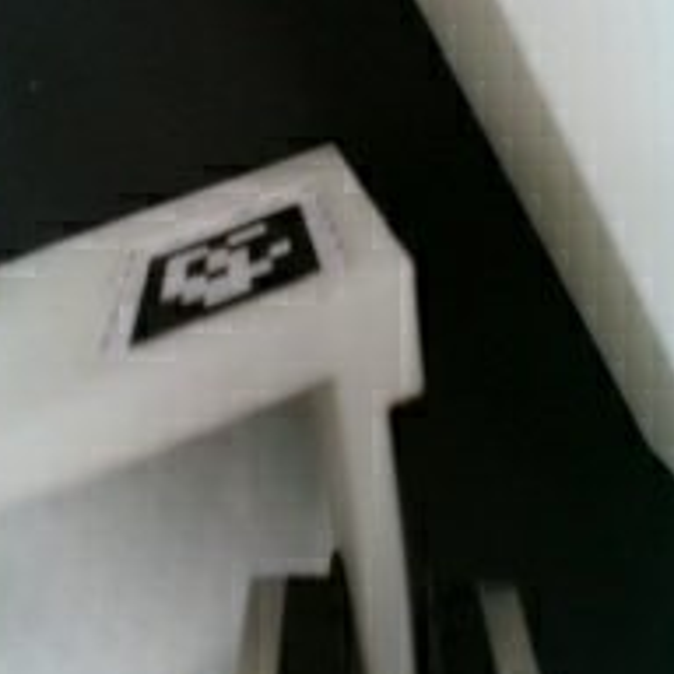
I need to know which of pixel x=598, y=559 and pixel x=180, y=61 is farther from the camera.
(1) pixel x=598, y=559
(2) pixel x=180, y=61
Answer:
1
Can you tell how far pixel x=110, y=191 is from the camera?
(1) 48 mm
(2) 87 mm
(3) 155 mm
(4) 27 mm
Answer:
2
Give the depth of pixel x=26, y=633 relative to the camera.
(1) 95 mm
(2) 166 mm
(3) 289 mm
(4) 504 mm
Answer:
1
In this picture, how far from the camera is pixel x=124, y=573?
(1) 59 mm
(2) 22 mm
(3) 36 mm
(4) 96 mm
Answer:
4
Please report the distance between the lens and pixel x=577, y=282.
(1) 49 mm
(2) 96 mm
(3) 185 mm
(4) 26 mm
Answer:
2
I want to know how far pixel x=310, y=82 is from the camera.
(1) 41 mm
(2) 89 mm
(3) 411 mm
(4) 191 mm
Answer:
2
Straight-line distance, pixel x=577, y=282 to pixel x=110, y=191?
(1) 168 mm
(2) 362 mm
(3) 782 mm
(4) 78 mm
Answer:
4
